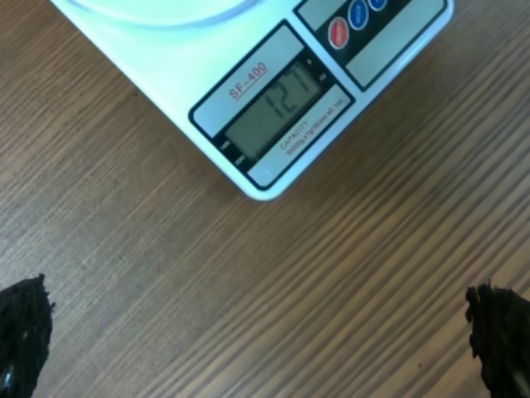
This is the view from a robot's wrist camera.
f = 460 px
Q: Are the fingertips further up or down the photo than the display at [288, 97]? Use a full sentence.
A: In the photo, the fingertips appear further down.
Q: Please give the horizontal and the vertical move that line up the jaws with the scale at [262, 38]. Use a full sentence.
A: Before approaching the scale, the arm must first move 4 millimetres left and 22 millimetres up.
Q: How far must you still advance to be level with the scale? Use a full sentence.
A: Counting only the direction the gripper points, the scale is ahead of the jaw tips by 151 millimetres.
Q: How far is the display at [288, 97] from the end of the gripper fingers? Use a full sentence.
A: The display at [288, 97] is located 145 millimetres from the end effector's fingertips.
